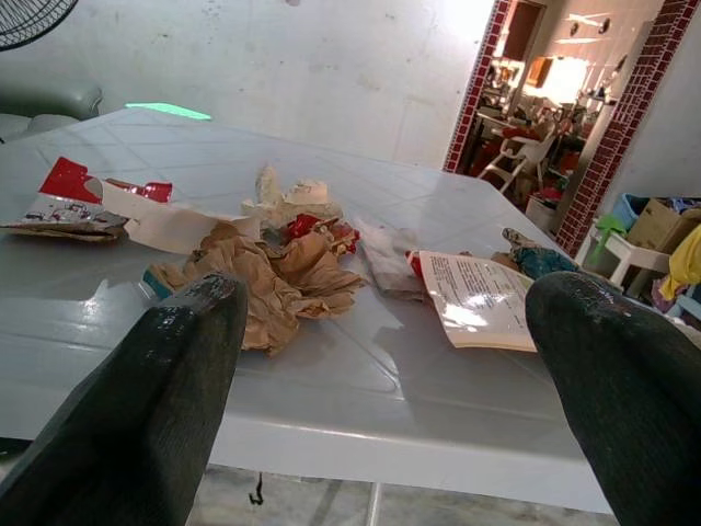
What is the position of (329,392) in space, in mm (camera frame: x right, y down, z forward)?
(-14, 82, 270)

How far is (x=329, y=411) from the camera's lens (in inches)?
10.11

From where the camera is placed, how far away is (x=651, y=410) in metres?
0.06

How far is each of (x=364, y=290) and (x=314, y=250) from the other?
0.06m

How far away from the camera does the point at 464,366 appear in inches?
12.87

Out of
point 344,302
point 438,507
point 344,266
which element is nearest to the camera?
point 344,302

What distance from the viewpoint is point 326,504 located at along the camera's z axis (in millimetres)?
999

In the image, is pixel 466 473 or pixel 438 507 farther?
pixel 438 507

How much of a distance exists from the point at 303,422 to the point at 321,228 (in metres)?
0.21

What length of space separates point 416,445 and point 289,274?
0.17m

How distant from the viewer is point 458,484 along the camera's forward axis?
26.4 cm

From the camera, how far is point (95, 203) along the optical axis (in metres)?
0.42

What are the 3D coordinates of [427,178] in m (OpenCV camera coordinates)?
(0.154, -0.163, 0.896)

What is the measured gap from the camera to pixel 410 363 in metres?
0.32

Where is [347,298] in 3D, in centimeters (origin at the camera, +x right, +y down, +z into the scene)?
(-0.3, 2.9, 32.8)

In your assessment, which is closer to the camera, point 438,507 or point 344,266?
point 344,266

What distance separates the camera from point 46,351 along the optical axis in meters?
0.25

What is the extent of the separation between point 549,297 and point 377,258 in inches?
14.00

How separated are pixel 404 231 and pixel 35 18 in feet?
2.20

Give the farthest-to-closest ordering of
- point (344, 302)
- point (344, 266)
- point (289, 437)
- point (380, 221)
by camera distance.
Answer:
1. point (380, 221)
2. point (344, 266)
3. point (344, 302)
4. point (289, 437)

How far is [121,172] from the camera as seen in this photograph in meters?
0.55

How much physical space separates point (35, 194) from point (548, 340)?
19.39 inches

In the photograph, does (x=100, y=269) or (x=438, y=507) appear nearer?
(x=100, y=269)
